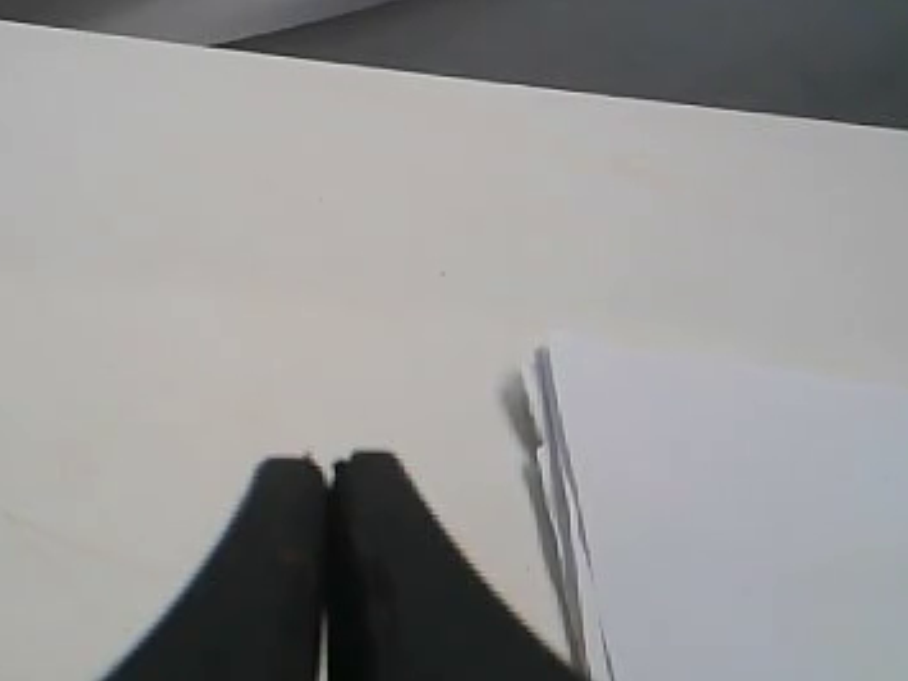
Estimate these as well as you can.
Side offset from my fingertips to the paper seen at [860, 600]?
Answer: That's 16.1 cm to the right.
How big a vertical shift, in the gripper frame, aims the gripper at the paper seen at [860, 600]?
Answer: Just 15.7 cm down.
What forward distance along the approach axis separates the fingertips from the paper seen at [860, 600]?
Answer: 21.9 cm or so.
